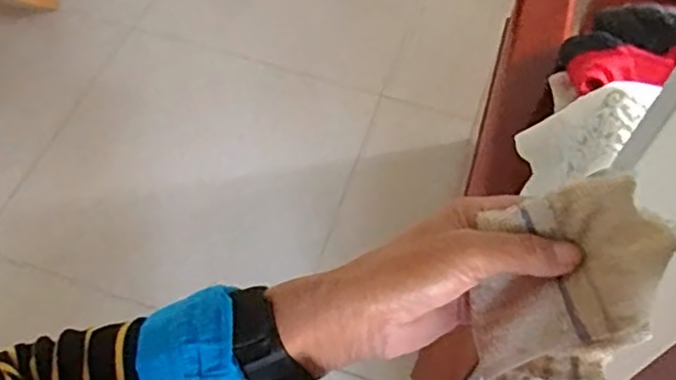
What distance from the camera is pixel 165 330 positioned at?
1.143 feet

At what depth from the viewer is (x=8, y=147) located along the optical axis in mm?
1716

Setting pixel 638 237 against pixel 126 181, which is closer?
pixel 638 237

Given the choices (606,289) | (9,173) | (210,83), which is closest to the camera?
(606,289)

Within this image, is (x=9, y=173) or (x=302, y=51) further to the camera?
(x=302, y=51)

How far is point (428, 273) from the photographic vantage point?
1.061 feet

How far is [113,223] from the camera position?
1.680 meters

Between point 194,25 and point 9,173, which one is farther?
point 194,25

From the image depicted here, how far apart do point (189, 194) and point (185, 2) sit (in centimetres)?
66.0

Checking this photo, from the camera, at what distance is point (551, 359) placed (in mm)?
343

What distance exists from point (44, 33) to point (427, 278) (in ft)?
6.027

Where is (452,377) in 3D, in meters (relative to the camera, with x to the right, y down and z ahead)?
(0.228, 0.374, 1.339)

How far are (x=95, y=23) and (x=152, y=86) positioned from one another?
0.262 m

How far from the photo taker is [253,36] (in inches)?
80.63

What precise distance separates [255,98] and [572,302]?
163.1 centimetres

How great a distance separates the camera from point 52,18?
188.7 centimetres

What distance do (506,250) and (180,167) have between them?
1.489 metres

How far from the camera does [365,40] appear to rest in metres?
2.049

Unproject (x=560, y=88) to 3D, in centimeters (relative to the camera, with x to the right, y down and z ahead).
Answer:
(32.4, -14.8, 98.3)

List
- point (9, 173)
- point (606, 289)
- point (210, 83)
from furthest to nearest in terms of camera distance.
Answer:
point (210, 83)
point (9, 173)
point (606, 289)

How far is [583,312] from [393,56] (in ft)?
5.667

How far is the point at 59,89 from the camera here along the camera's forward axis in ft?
5.934

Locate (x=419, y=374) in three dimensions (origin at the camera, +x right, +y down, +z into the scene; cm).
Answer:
(16.8, 38.0, 138.6)
